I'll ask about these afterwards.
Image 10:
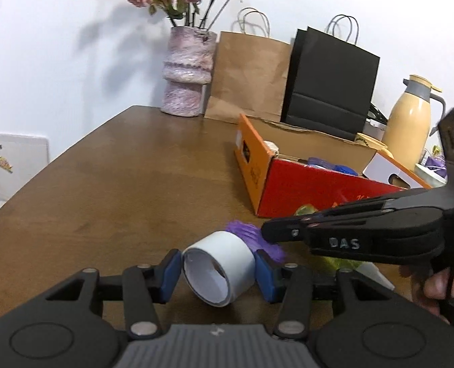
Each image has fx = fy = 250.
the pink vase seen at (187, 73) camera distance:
58 cm
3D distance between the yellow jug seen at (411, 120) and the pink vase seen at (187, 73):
63 cm
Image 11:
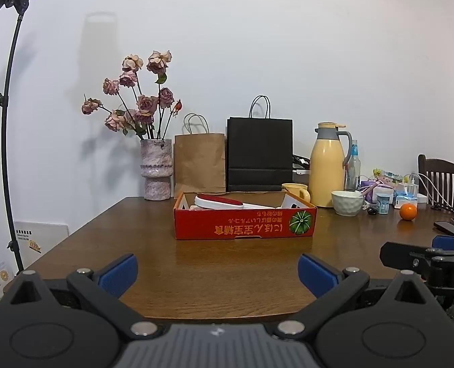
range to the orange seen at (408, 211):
67 cm
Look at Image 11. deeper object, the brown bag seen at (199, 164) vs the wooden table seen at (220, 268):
the brown bag
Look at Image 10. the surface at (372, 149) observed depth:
50 cm
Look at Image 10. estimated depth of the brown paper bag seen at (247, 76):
65 cm
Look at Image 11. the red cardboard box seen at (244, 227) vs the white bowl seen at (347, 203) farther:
the white bowl
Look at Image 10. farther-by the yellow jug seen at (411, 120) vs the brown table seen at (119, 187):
28 cm
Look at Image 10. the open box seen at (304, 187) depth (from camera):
26 cm
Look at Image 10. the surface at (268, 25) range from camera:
63 cm
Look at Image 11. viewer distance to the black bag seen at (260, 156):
96 cm
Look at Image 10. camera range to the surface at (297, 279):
9 cm
